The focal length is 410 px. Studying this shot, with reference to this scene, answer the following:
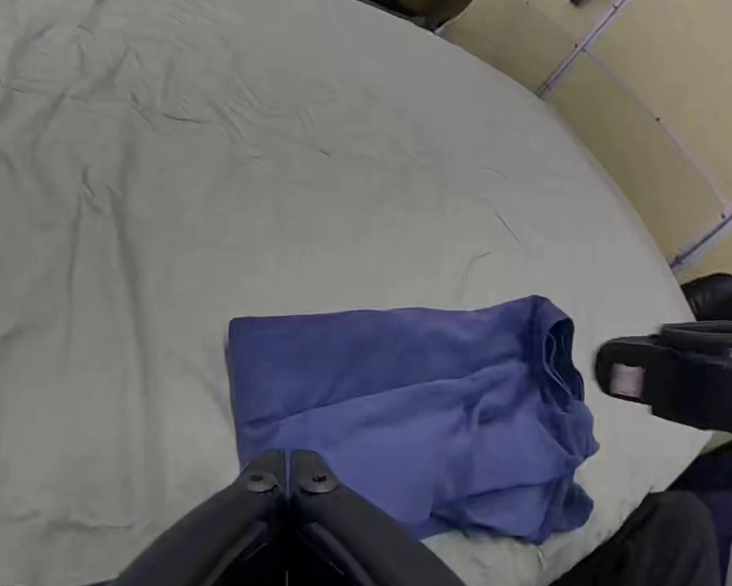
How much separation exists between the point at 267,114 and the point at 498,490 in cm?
39.9

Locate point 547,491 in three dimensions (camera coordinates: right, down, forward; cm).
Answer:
(14.4, 15.1, 28.0)

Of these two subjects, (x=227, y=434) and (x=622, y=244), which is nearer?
(x=227, y=434)

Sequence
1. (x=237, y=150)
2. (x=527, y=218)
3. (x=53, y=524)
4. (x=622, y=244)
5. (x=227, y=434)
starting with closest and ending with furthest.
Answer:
(x=53, y=524), (x=227, y=434), (x=237, y=150), (x=527, y=218), (x=622, y=244)

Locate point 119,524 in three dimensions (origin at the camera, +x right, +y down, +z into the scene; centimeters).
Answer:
(-11.7, 11.9, 16.0)

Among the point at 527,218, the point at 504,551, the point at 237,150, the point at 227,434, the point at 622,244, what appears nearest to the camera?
the point at 227,434

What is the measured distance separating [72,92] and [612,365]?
47.5 cm

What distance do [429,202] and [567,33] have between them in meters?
1.80

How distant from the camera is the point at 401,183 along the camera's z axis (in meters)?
0.45

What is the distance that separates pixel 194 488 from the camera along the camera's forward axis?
19.1cm

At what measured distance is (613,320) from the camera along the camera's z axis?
558 mm

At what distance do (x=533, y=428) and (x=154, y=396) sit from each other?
0.852 ft

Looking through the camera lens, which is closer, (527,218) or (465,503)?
(465,503)

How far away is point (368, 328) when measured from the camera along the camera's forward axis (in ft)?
0.86

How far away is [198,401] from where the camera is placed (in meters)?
0.22

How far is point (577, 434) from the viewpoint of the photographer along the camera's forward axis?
29.5cm

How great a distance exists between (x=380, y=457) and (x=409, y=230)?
9.50 inches

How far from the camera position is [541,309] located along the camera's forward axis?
323 mm

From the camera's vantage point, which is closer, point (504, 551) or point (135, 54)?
point (504, 551)

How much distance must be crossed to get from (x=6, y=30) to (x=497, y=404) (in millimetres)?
606

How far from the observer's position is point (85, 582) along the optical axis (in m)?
0.14

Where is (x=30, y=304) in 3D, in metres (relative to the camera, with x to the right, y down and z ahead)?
(-0.194, 0.009, 0.187)

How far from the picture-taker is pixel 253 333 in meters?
0.24
